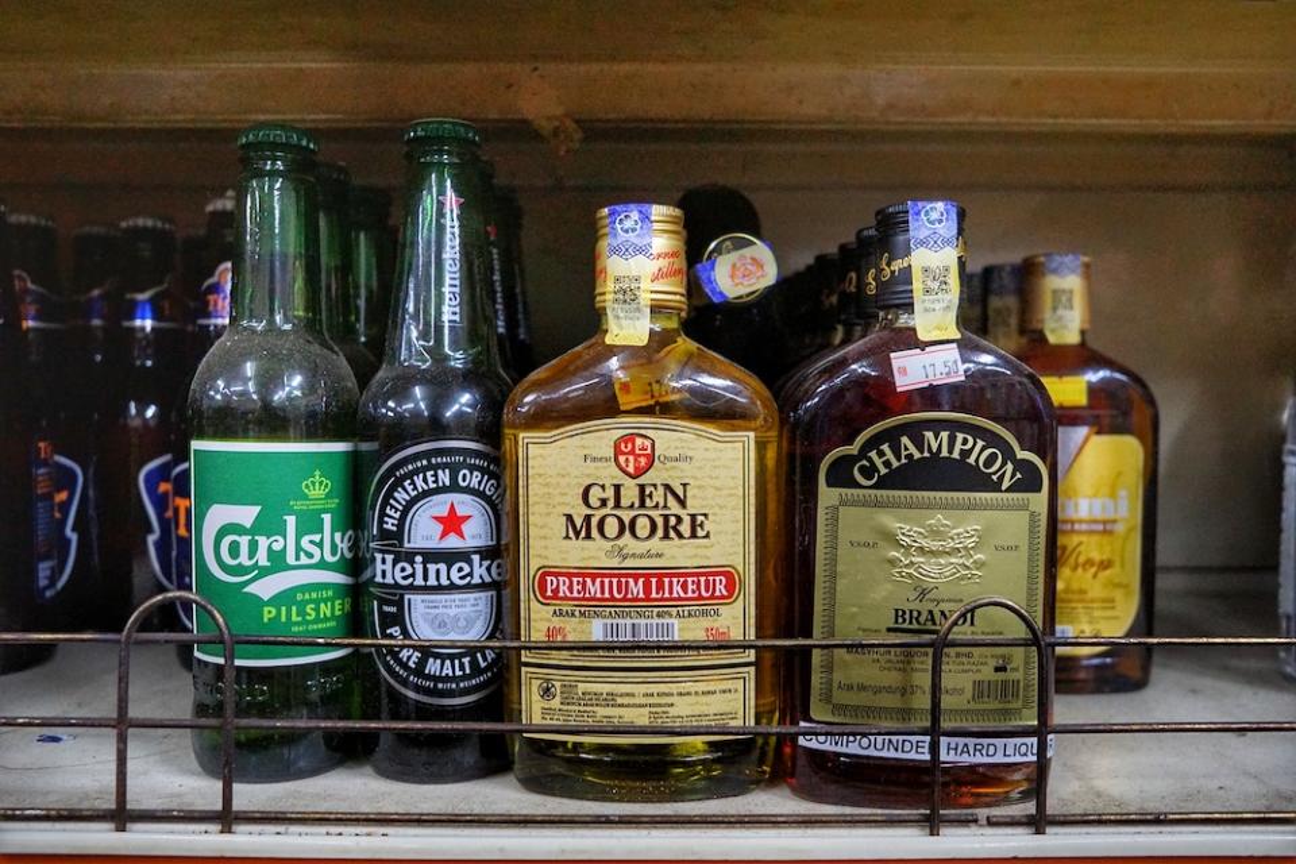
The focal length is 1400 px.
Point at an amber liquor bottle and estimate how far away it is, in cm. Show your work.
Pixel: (917, 537)
Endpoints: (909, 805), (929, 201)
Span in pixels = sqrt((929 - 909)**2 + (805 - 201)**2) = 604 px
Actual span ~ 20.8 cm
Depth = focal length * actual span / span in pixels = 1400 * 20.8 / 604 = 48.2 cm
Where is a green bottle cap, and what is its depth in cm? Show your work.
Pixel: (277, 137)
Endpoints: (239, 134), (319, 146)
Span in pixels = sqrt((319 - 239)**2 + (146 - 134)**2) = 81 px
Actual span ~ 2.9 cm
Depth = focal length * actual span / span in pixels = 1400 * 2.9 / 81 = 50.1 cm
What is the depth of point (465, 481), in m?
0.495
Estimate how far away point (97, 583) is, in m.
0.651
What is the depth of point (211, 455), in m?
0.489
